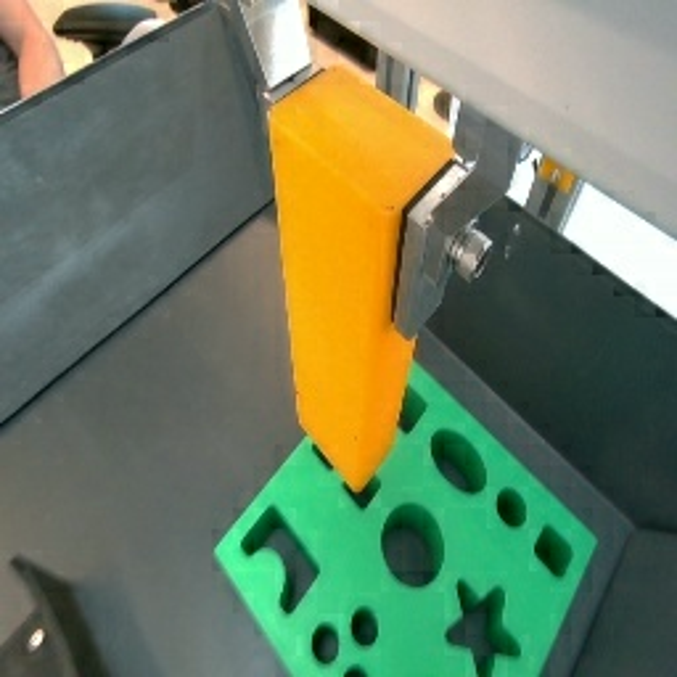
[request] What's the distance to the spot at pixel 157,577 from the camera position? Use millimeters. Answer in a sentence.
[reply] The spot at pixel 157,577 sits 388 millimetres from the camera.
[request] depth from camera for the spot at pixel 432,321
Use millimeters. Answer in a sentence.
[reply] The camera sees the spot at pixel 432,321 at a depth of 498 millimetres.
[request] The spot at pixel 551,294 and the spot at pixel 501,165: which is further from the camera? Answer in a sentence.
[reply] Of the two, the spot at pixel 551,294 and the spot at pixel 501,165, the farther is the spot at pixel 551,294.
[request] The spot at pixel 601,133 is how far from the camera? Use millimeters. Answer in a sentence.
[reply] From the lens, the spot at pixel 601,133 is about 64 millimetres away.
